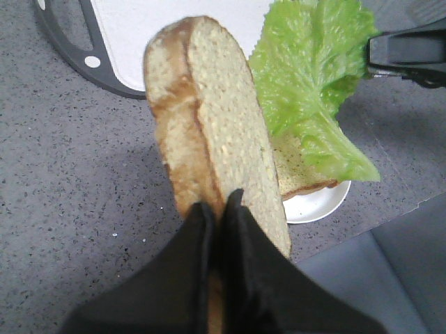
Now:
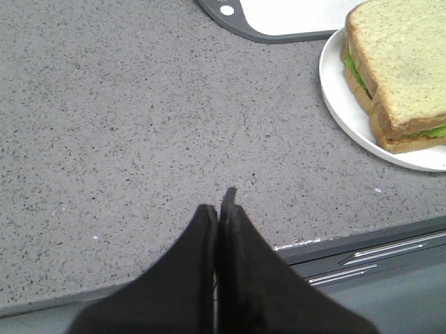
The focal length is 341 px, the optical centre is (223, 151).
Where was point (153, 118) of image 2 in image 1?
[6, 196]
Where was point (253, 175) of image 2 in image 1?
[126, 250]
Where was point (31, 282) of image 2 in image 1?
out of view
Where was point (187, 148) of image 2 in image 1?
[50, 229]
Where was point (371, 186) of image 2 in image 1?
hidden
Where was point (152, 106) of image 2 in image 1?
[4, 181]
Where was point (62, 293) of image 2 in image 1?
out of view
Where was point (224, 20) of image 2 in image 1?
[90, 73]
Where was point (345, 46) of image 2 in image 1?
hidden
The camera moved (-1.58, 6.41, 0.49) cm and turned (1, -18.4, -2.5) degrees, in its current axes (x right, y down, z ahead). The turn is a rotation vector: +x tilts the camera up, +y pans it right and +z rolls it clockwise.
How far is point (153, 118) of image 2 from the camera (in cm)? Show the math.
In image 1: (6, 196)
Lens distortion: small
With the camera's turn undone = (6, 196) rotated by (-1, 18.4, 2.5) degrees = (136, 190)
Parallax in y = 190 − 118 = 72 px
Pixels from centre = 190 − 151 = 39 px
Depth = (focal length × move down − pixels from centre × move ahead) ÷ parallax = (341 × 6.41 − 39 × 0.49) ÷ 72 = (2185.81 − 19.11) ÷ 72 = 2166.7 ÷ 72 = 30.1 cm
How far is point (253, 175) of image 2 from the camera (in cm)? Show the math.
In image 1: (126, 250)
Lens distortion: small
With the camera's turn undone = (126, 250) rotated by (-1, 18.4, 2.5) degrees = (234, 251)
Parallax in y = 251 − 175 = 76 px
Pixels from centre = 251 − 151 = 100 px
Depth = (focal length × move down − pixels from centre × move ahead) ÷ parallax = (341 × 6.41 − 100 × 0.49) ÷ 76 = (2185.81 − 49) ÷ 76 = 2136.81 ÷ 76 = 28.1 cm
